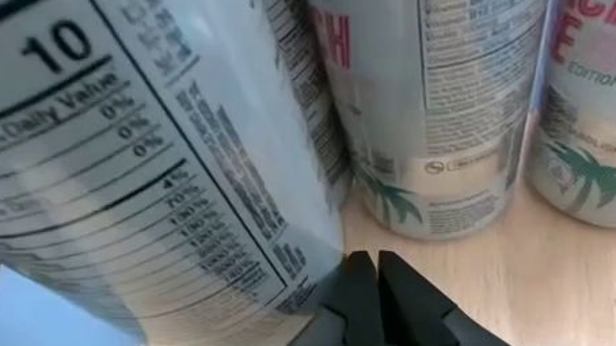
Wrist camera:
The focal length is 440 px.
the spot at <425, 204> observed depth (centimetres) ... 13.3
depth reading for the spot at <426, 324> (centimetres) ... 6.6
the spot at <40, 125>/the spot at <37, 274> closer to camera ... spot at <40, 125>
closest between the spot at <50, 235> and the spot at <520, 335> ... spot at <50, 235>
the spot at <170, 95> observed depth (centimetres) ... 6.5
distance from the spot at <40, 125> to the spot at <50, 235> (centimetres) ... 2.0
